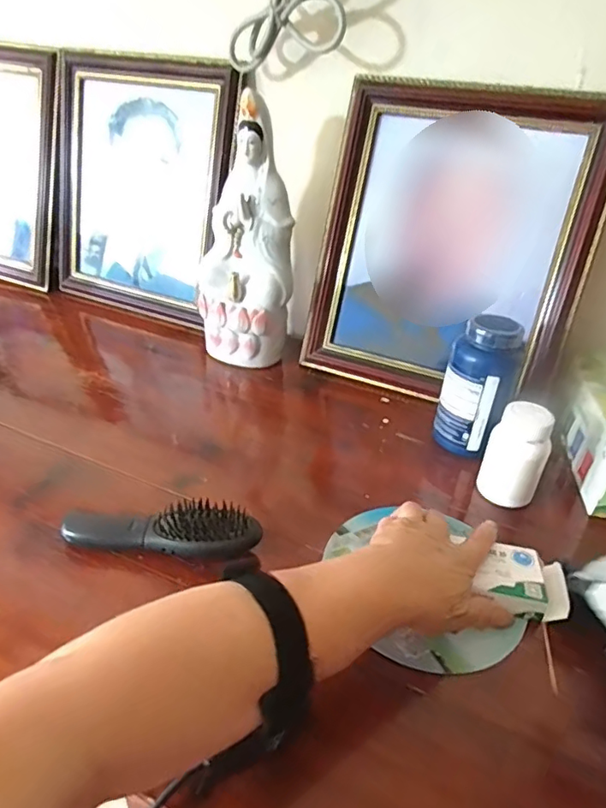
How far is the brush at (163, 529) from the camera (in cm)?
44.2
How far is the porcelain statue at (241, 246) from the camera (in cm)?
68.6
